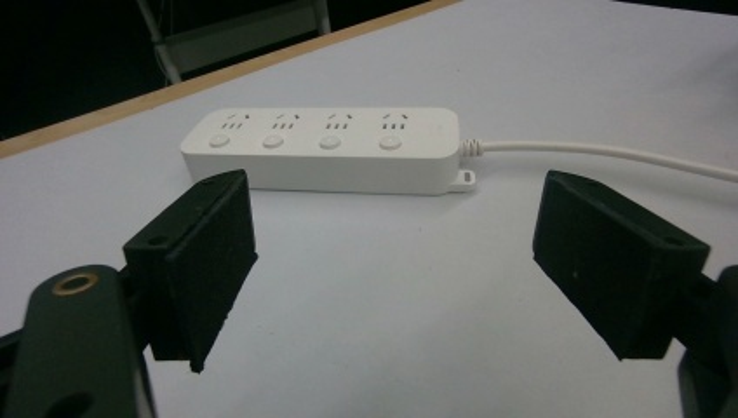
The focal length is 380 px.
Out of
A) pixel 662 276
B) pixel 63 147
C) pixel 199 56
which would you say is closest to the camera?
pixel 662 276

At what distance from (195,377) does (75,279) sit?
0.129 m

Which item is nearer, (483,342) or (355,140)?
(483,342)

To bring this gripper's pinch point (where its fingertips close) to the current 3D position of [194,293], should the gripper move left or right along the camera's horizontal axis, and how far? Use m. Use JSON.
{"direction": "left", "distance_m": 0.045}

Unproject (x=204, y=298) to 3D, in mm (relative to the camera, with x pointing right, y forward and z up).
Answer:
(-34, 78, -19)

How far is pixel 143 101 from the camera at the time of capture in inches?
18.28

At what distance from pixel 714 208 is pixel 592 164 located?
0.071 metres

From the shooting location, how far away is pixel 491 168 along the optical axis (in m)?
0.275

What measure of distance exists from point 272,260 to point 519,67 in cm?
33.4

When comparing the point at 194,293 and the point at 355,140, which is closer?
the point at 194,293

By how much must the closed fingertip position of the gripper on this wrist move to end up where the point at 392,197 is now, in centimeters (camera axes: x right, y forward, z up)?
(0.7, 14.7, 1.4)

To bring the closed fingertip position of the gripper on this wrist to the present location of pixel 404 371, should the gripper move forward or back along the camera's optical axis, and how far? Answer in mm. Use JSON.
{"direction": "forward", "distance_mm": 55}

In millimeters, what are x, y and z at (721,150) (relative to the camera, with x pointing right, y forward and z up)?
(251, 265, 41)

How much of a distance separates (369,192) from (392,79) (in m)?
0.194

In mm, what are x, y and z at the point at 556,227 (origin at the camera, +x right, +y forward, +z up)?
(49, 98, -5)

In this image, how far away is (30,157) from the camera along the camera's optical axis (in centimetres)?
35.0

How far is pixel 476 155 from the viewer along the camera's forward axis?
0.869 ft

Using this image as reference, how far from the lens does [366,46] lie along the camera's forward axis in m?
0.494

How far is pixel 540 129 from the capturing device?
12.07 inches

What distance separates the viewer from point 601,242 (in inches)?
3.25

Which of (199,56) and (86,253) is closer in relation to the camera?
(86,253)

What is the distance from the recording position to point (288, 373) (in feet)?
0.565

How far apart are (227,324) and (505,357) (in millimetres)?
137

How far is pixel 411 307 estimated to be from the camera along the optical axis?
7.59 inches

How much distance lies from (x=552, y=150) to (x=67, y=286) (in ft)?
0.878

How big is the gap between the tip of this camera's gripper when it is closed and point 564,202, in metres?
0.044

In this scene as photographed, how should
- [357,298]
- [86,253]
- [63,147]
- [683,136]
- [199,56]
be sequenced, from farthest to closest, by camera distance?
[199,56], [63,147], [683,136], [86,253], [357,298]
